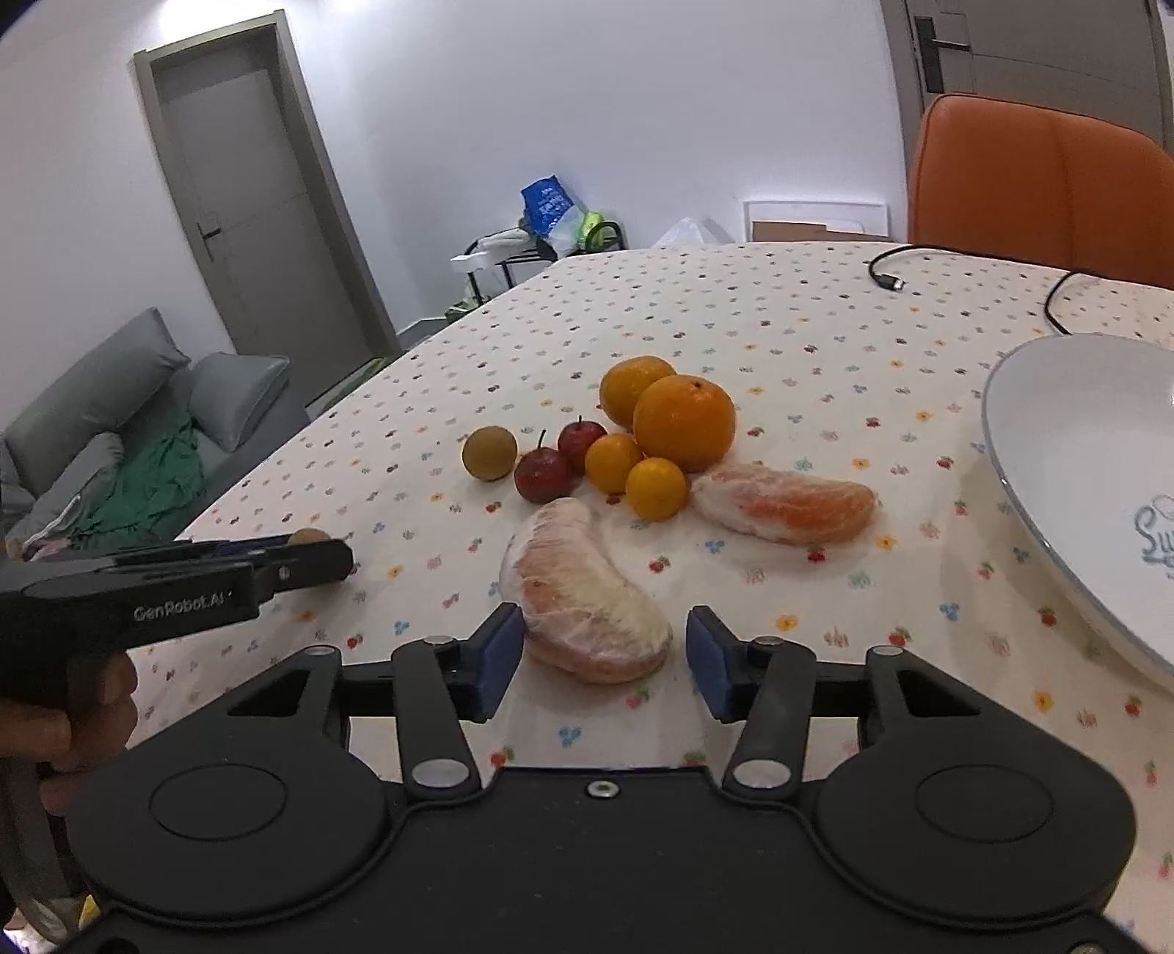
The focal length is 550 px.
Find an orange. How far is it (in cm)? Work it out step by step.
Pixel: (687, 422)
Opposite edges: (638, 400), (732, 442)
Size in the image = sqrt((732 - 638)^2 + (442 - 400)^2) = 103 px
Real size: about 4.3 cm
Distance = focal length * real size / size in the image = 550 * 4.3 / 103 = 23.0 cm
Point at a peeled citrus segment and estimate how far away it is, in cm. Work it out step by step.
Pixel: (748, 498)
Opposite edges: (776, 542), (789, 471)
Size in the image = sqrt((789 - 776)^2 + (542 - 471)^2) = 72 px
Real size: about 2.5 cm
Distance = focal length * real size / size in the image = 550 * 2.5 / 72 = 19.1 cm
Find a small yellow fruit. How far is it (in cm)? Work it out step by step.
Pixel: (658, 485)
Opposite edges: (631, 506), (682, 470)
Size in the image = sqrt((682 - 631)^2 + (506 - 470)^2) = 62 px
Real size: about 2.4 cm
Distance = focal length * real size / size in the image = 550 * 2.4 / 62 = 21.3 cm
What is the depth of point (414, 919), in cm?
3.4
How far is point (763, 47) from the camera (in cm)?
117.8
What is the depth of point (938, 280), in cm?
34.2
